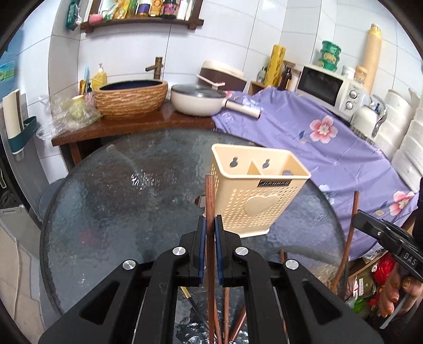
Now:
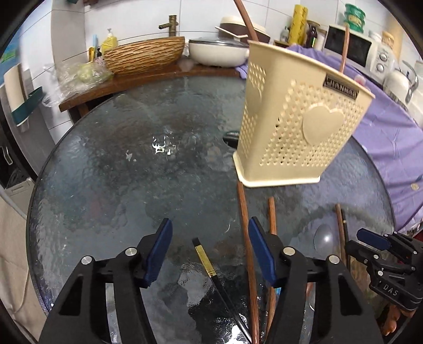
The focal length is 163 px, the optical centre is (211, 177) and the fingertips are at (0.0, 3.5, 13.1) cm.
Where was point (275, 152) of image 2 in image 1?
[228, 222]
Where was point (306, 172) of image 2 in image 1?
[254, 228]
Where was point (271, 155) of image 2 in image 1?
[225, 223]
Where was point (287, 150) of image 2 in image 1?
[236, 220]
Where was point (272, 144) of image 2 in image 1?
[224, 219]
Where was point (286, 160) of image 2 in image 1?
[237, 224]
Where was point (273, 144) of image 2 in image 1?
[225, 218]
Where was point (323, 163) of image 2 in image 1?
[267, 222]
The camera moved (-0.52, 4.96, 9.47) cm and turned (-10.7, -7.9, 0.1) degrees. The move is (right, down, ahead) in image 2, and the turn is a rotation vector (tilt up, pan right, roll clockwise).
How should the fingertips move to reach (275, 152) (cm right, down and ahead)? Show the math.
In image 1: (228, 222)
Lens distortion: too large to triangulate
Estimated depth ~ 15.8 cm
Right of the camera ~ 6.7 cm
Down from the camera ~ -2.6 cm
From the fingertips = (right, down, depth) - fingertips = (6.7, -2.6, 15.8) - (0.0, 3.5, 13.1) = (6.7, -6.1, 2.7) cm
Between the fingers? no
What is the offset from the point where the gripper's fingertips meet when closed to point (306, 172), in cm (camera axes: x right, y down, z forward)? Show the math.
In image 1: (254, 228)
Lens distortion: too large to triangulate
Estimated depth ~ 19.0 cm
Right of the camera ~ 12.6 cm
Down from the camera ~ -0.8 cm
From the fingertips = (right, down, depth) - fingertips = (12.6, -0.8, 19.0) - (0.0, 3.5, 13.1) = (12.6, -4.3, 5.9) cm
Between the fingers? no
